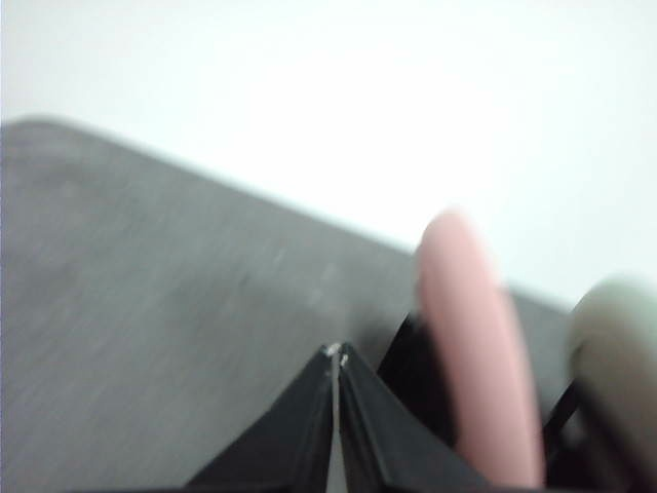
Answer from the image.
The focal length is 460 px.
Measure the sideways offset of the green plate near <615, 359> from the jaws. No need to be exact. 19 cm to the right, roughly.
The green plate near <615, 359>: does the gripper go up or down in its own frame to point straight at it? Shift down.
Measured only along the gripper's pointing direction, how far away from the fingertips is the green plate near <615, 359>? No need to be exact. That'd be 16 cm.
